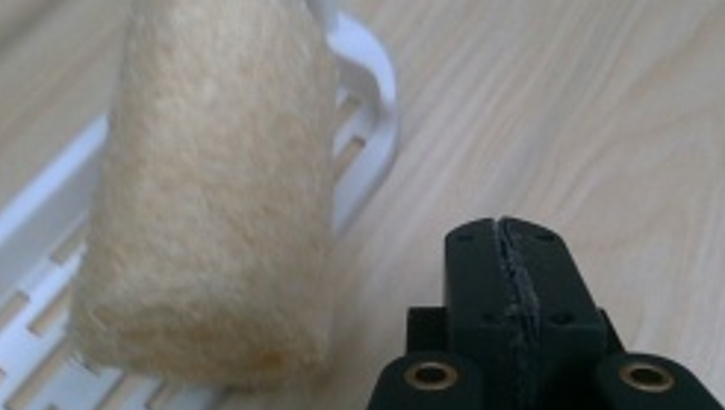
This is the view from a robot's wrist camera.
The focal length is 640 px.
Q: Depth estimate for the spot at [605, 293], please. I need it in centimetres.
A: It's 15.4cm away.
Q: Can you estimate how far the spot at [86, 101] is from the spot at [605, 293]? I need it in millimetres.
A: Straight line: 156mm.
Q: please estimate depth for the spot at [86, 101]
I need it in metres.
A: Depth: 0.198m.
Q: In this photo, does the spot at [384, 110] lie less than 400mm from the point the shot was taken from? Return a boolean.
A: true
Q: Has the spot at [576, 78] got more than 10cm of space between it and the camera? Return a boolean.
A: true
